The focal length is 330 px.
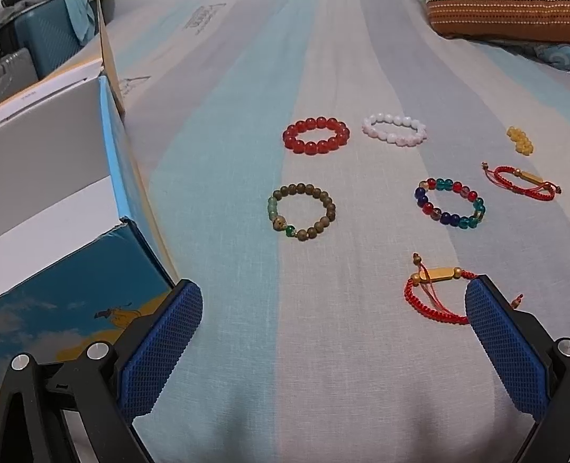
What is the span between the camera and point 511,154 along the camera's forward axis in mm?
320

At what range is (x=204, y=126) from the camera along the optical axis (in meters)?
0.407

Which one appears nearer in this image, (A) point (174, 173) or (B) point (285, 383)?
(B) point (285, 383)

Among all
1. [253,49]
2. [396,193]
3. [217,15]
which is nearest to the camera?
[396,193]

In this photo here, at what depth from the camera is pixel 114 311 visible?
177 mm

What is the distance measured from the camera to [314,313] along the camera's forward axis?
226 mm

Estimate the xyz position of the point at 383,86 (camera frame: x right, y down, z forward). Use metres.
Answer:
(0.153, -0.229, 0.461)

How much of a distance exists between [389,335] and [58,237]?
33.6 cm

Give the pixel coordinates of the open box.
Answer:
(46, 322)

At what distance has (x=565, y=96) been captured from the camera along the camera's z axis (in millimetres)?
433

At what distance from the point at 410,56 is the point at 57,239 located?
2.281 feet

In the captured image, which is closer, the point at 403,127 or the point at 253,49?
the point at 403,127

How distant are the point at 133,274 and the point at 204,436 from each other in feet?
0.366

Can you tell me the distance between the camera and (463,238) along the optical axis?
25.2 centimetres

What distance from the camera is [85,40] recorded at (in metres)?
0.954

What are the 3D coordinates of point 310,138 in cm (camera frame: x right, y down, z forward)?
(2.8, -11.0, 37.1)

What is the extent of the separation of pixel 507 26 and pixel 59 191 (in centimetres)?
100.5

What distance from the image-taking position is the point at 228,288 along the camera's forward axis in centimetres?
24.6
